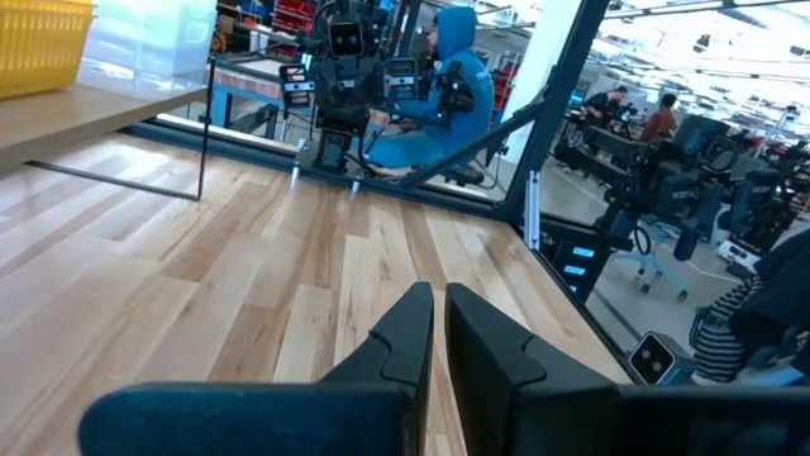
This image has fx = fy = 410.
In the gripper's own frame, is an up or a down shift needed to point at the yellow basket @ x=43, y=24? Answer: up
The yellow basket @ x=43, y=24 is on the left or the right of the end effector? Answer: left
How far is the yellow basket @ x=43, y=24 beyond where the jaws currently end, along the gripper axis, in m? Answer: 0.205 m
